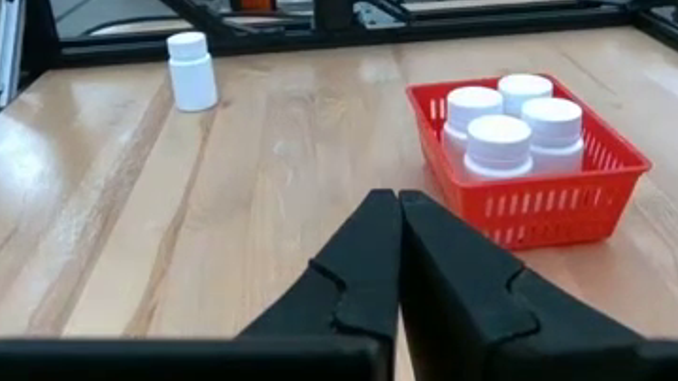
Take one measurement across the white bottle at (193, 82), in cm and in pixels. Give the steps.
Physical size ~ 7.7 cm
Endpoints: (185, 32), (198, 110)
Size in the image = sqrt((198 - 185)**2 + (110 - 32)**2) = 79 px
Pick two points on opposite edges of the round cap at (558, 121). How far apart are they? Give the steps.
Physical size ~ 3.3 cm
Endpoints: (524, 121), (580, 121)
Size in the image = 580 - 524 = 56 px
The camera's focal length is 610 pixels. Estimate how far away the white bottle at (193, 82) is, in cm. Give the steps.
Depth = focal length * physical size / size in the image = 610 * 7.7 / 79 = 59.5 cm
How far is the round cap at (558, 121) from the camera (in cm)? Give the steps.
Depth = focal length * physical size / size in the image = 610 * 3.3 / 56 = 35.9 cm
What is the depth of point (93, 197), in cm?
46.0
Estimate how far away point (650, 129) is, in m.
0.498
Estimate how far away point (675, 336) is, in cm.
29.8
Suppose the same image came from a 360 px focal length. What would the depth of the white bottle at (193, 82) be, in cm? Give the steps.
Depth = focal length * physical size / size in the image = 360 * 7.7 / 79 = 35.1 cm
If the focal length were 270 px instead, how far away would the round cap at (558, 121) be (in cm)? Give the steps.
Depth = focal length * physical size / size in the image = 270 * 3.3 / 56 = 15.9 cm
